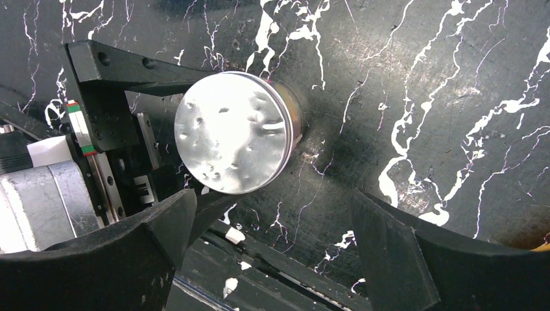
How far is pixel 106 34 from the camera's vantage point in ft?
0.890

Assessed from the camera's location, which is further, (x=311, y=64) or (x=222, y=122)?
(x=311, y=64)

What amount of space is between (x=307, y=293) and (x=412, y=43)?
24.3cm

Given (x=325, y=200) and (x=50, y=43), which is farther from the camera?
(x=50, y=43)

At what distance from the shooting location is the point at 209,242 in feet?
0.981

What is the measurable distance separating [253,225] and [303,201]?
0.190 feet

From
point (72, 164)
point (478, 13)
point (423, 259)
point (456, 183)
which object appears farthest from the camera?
point (456, 183)

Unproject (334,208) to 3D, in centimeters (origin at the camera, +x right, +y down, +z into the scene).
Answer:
(5.3, 4.4, 25.0)

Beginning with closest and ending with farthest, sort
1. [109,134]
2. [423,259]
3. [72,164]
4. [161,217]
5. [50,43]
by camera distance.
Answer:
1. [423,259]
2. [161,217]
3. [72,164]
4. [109,134]
5. [50,43]

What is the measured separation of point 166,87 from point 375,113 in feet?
0.524

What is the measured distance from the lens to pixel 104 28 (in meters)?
0.271

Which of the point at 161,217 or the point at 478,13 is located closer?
the point at 161,217

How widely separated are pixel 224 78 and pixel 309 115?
0.283ft

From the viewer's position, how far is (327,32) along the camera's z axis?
0.724 feet

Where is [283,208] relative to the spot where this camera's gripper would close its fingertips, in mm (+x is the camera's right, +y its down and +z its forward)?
(9, 28, 114)

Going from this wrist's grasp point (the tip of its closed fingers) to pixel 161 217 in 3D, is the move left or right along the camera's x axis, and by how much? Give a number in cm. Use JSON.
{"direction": "left", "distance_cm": 4.1}

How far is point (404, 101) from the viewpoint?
217 millimetres

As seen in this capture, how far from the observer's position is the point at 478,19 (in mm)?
194

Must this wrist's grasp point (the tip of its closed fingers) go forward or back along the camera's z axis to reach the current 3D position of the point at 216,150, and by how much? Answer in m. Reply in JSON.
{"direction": "forward", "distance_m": 0.043}

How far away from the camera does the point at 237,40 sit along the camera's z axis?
0.240 metres

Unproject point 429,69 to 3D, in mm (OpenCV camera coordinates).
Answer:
(115, -66, 208)

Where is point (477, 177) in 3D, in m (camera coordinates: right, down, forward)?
(0.156, 0.015, 0.216)

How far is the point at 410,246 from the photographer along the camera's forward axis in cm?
8.2

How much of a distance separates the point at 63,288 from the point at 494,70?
0.260 metres

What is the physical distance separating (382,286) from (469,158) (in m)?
0.162

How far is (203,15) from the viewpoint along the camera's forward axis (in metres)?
0.243

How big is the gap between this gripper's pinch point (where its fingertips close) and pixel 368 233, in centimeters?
5.3
